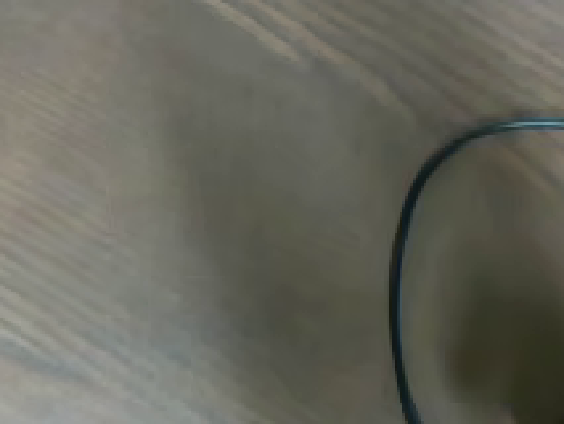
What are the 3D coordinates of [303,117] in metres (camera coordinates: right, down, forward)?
(0.010, -0.044, 0.418)

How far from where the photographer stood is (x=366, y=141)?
16.46 inches

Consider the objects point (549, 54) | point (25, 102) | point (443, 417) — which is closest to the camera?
point (443, 417)

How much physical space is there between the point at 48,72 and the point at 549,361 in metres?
0.269

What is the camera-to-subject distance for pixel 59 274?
38.1cm

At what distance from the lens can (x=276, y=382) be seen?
37.5 centimetres

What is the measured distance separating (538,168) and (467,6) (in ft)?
0.302

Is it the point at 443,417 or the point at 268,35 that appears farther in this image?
the point at 268,35

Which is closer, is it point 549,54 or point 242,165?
point 242,165

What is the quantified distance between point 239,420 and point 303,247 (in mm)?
84

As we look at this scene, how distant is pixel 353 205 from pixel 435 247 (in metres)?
0.043

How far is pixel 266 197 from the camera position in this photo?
0.403 m

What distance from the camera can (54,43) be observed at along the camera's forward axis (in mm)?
417

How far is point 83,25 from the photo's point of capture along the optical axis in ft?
1.384

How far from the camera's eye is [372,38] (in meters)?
0.437

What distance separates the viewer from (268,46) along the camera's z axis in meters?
0.429

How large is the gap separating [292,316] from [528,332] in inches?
4.34

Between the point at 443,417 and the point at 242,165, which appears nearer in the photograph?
the point at 443,417

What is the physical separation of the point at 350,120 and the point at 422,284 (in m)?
0.087

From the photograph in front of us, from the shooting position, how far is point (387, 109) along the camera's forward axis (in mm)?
425

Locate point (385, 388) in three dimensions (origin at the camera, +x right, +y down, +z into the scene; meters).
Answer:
(0.046, 0.079, 0.380)

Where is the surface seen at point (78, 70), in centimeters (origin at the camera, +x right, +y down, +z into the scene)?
(-9.6, -6.6, 41.4)

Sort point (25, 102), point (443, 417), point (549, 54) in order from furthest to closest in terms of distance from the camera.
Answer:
point (549, 54) → point (25, 102) → point (443, 417)
